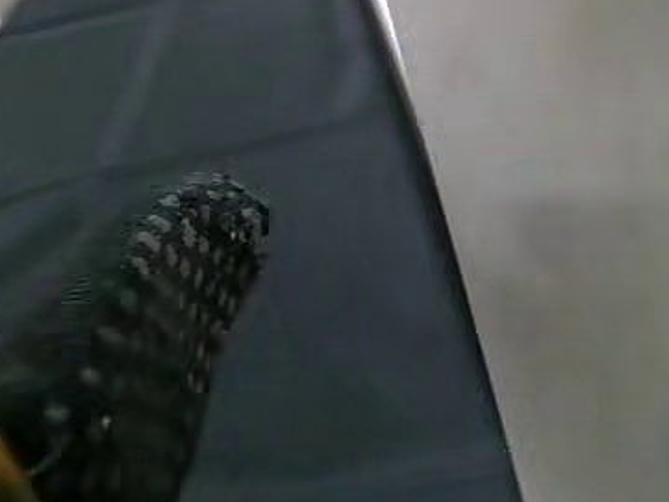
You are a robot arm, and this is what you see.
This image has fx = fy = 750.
Input: Taking 0.19 m as the threshold, is point (186, 150) beyond it from the camera? Return a boolean.
Output: True
Input: Which is nearest the camera out of point (125, 458) and point (121, 167)?
Output: Point (125, 458).
Input: What's the range from the camera to point (458, 136)?
Output: Approx. 0.064 m.
Input: What is the distance between the camera and point (573, 467)?
Output: Approx. 0.086 m.
Input: Can you tell how far point (508, 351) is from the camera?
Output: Approx. 0.078 m.
Input: depth from camera for point (151, 258)
Output: Approx. 0.076 m.
